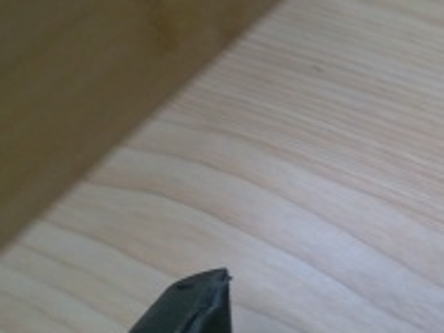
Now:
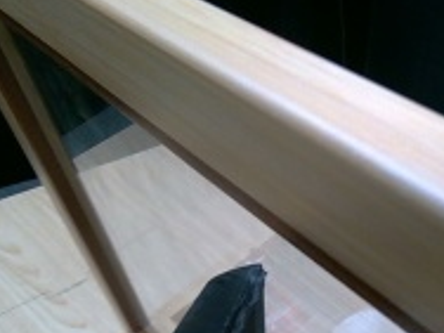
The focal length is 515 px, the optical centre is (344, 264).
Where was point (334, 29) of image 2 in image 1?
out of view
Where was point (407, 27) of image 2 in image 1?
out of view
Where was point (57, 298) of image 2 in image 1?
out of view
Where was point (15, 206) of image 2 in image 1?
out of view
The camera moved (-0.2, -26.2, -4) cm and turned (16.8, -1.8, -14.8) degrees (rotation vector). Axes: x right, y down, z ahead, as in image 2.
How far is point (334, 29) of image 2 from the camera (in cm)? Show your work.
Same point in image 1: out of view, so can't triangulate
Depth ≈ 143.3 cm
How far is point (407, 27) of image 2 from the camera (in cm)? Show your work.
Same point in image 1: out of view, so can't triangulate
Depth ≈ 144.9 cm
